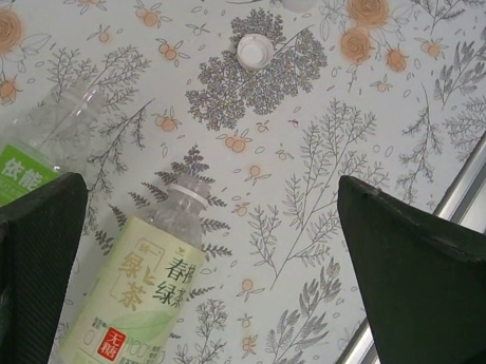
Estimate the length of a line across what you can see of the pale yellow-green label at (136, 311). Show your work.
Real size ≈ 5.7 cm
Opposite edges: (93, 288), (170, 329)
Apparent size = sqrt((170 - 93)^2 + (329 - 288)^2) = 87 px
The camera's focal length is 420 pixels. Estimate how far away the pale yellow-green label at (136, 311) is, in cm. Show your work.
Depth = focal length * real size / apparent size = 420 * 5.7 / 87 = 27.5 cm
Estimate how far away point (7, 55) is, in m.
0.34
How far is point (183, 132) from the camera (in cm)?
34.0
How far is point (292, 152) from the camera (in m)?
0.34
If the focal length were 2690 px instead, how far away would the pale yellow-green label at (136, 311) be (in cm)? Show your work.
Depth = focal length * real size / apparent size = 2690 * 5.7 / 87 = 176.2 cm
